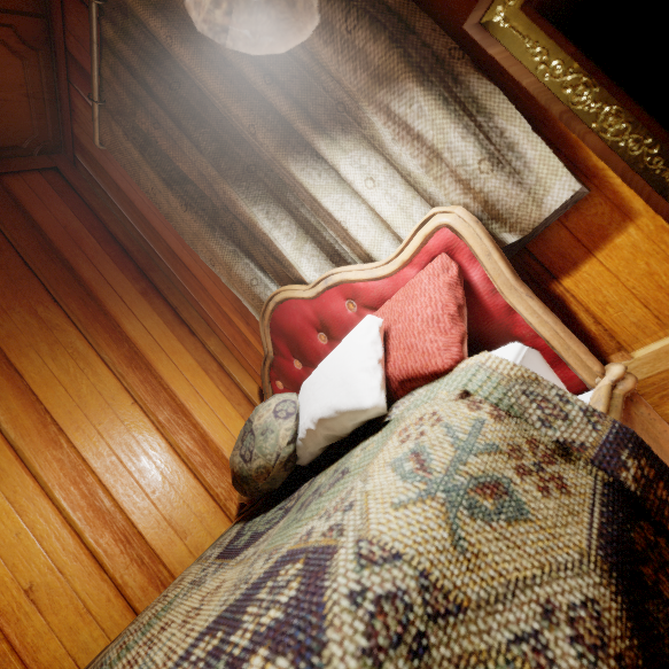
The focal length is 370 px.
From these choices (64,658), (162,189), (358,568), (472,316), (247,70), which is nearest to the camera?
(358,568)

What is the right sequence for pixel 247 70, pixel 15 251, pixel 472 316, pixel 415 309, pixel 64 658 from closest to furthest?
pixel 415 309 < pixel 472 316 < pixel 247 70 < pixel 64 658 < pixel 15 251

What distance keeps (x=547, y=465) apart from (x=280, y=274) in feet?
3.92

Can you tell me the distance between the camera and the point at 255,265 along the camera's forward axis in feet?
5.23

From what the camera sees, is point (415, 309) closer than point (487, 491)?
No

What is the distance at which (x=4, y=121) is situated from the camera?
2.04 meters

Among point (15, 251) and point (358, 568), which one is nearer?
point (358, 568)

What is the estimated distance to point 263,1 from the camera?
723mm

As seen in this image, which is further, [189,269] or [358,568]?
[189,269]

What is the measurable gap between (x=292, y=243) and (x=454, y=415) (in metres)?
0.92

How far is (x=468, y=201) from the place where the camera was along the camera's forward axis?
2.85 feet

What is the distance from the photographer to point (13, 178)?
2.15 metres

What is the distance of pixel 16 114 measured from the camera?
2.06 metres

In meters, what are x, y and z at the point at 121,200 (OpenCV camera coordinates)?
(-1.26, -0.80, 2.21)

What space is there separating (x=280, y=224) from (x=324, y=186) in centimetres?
23

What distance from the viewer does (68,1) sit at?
169cm

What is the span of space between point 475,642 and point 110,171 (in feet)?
8.49

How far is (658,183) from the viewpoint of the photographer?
1.55ft

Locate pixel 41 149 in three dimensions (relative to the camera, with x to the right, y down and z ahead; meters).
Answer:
(-1.79, -1.13, 2.29)

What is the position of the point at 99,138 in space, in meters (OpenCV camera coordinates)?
(-1.14, -0.96, 1.82)

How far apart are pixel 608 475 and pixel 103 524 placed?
1.78m

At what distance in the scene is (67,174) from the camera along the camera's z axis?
7.62ft

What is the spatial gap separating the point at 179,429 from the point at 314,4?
1.76 meters
